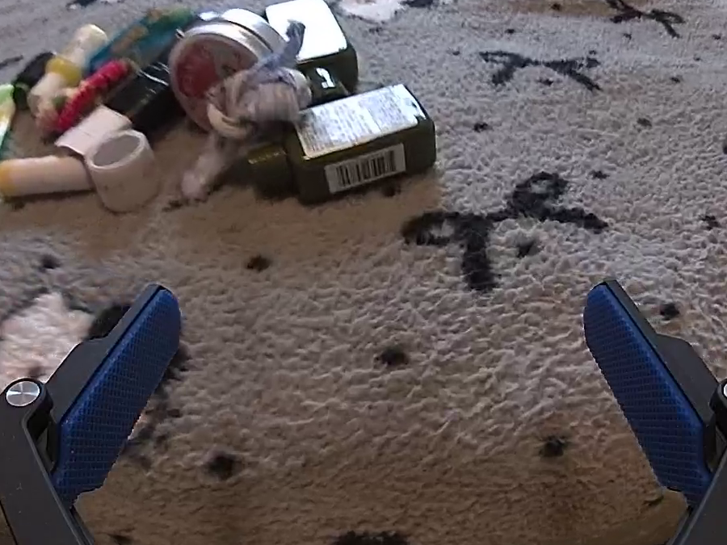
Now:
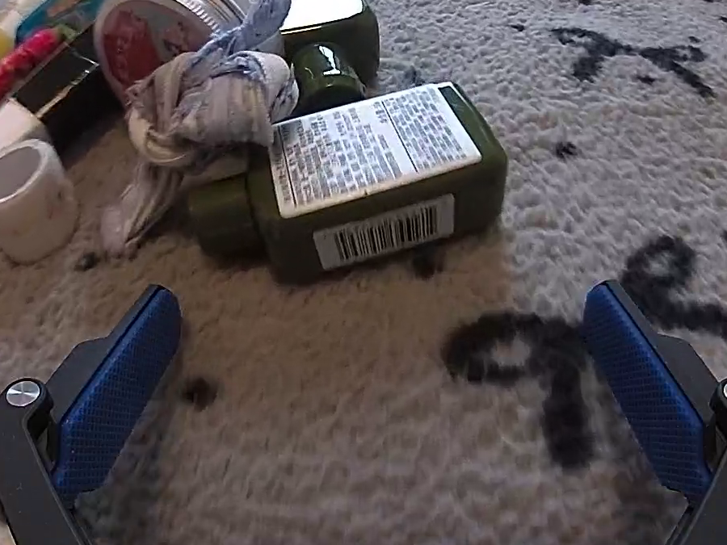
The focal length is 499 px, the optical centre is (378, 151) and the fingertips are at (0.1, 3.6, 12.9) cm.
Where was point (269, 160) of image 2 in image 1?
[296, 131]
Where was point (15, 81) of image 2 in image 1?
[97, 97]
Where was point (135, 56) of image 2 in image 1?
[201, 76]
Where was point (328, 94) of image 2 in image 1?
[327, 96]
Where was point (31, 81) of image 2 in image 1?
[116, 95]
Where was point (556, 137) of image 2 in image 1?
[475, 120]
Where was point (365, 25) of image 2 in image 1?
[348, 56]
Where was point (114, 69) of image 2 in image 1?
[182, 86]
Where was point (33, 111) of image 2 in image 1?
[123, 113]
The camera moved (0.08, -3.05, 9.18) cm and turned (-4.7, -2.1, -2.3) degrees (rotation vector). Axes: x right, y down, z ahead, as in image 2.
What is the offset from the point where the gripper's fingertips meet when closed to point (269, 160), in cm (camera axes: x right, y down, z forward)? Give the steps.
Same point in image 1: (296, 131)
Lens distortion: small
Corrected for the turn = (296, 131) rotated by (4.7, 2.1, 2.3) degrees = (316, 87)
Parallax in y = 87 − 160 = -73 px
Pixels from centre = 87 − 151 = -64 px
Depth = (focal length × move down − pixels from centre × move ahead) ÷ parallax = (499 × (-3.05) − (-64) × 9.18) ÷ (-73) = (-1521.95 − (-587.52)) ÷ (-73) = -934.43 ÷ (-73) = 12.8 cm
Right of the camera = (x − centre x) × depth ÷ focal length = (269 − 378) × 12.8 ÷ 499 = -2.8 cm
Down from the camera = (y − centre y) × depth ÷ focal length = (160 − 151) × 12.8 ÷ 499 = 0.2 cm
From the fingertips = (right, down, depth) − fingertips = (-2.8, 0.2, 12.8) − (0.1, 3.6, 12.9) = (-2.9, -3.4, -0.1) cm
Between the fingers? no
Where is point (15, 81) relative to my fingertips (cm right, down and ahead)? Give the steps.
Same point in image 1: (97, 97)
Lens distortion: too large to triangulate
Depth by eye ≈ 17.4 cm
Right of the camera ≈ -15.8 cm
Down from the camera ≈ -3.1 cm
From the fingertips = (right, down, depth) − fingertips = (-15.8, -3.1, 17.4) − (0.1, 3.6, 12.9) = (-15.9, -6.7, 4.5) cm
Between the fingers? no
